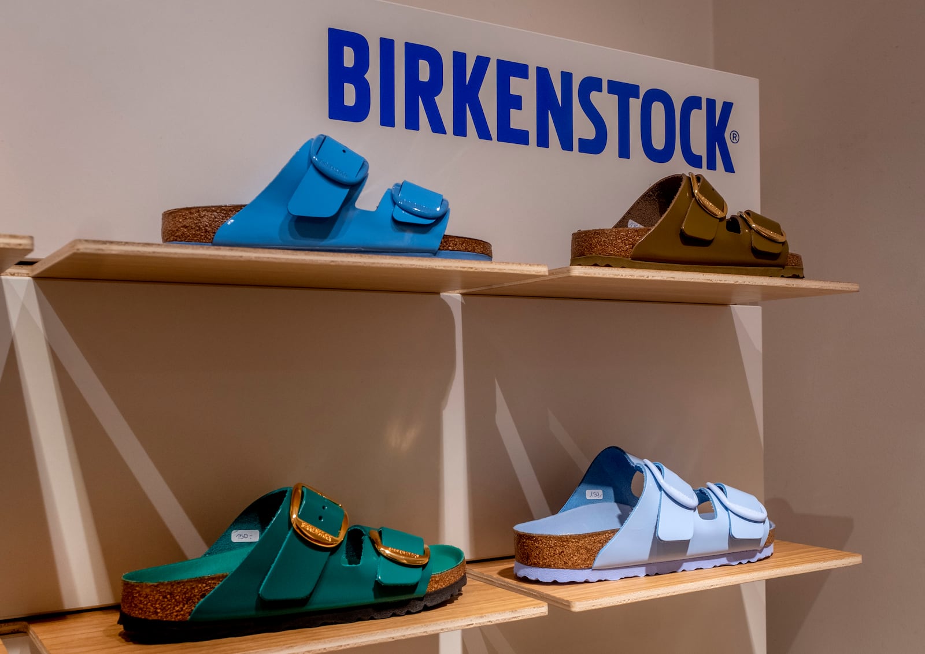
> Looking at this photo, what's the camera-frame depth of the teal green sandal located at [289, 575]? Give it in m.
About 0.830m.
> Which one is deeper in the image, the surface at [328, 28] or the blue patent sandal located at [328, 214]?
The surface at [328, 28].
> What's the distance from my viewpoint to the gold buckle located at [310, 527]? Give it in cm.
About 84.4cm.
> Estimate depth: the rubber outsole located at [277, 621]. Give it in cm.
About 83.6cm.
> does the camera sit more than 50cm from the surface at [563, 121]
Yes.
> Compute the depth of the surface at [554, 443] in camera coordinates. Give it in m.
About 1.123m.
